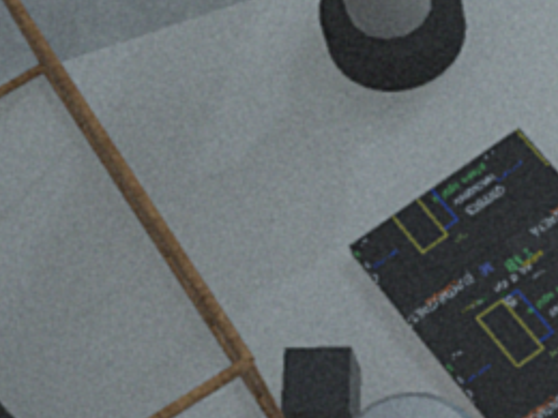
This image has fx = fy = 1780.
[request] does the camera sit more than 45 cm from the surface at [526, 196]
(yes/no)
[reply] Yes
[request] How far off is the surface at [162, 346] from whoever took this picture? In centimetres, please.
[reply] Looks like 101 cm.
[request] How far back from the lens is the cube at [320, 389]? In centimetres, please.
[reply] It's about 94 cm away.
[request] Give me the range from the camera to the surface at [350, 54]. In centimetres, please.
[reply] I'd say 104 cm.
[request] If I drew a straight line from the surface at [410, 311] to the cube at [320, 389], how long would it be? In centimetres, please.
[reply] That's roughly 7 cm.
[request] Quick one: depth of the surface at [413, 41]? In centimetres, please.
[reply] Somewhere near 103 cm.
